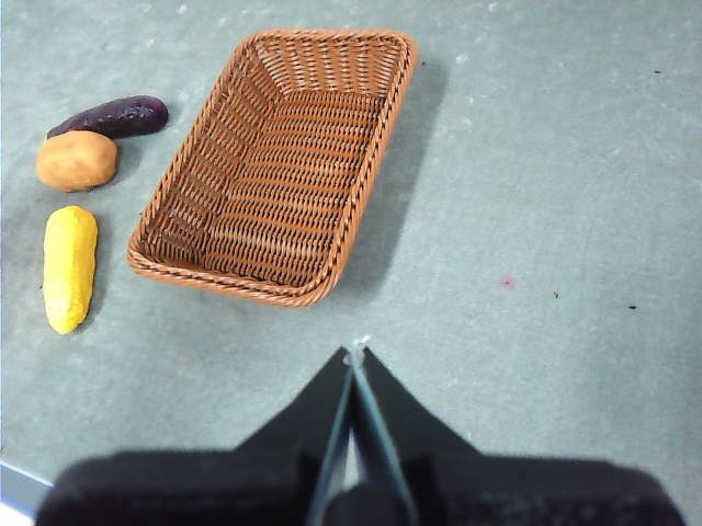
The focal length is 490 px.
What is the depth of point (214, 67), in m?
0.601
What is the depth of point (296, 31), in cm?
49.6
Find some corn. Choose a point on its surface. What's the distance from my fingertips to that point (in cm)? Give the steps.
Where the fingertips would meet: pixel (359, 356), depth ≈ 13.4 cm
Corn: pixel (69, 270), depth ≈ 45.6 cm
Ahead = object depth - fingertip depth = 45.6 - 13.4 = 32.2 cm
Right of the fingertips ≈ -26.6 cm
Down from the fingertips ≈ -1.8 cm
Total distance = √(ahead² + right² + down²) = √(32.2² + (-26.6)² + (-1.8)²) = 41.8 cm
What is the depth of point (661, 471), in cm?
31.5
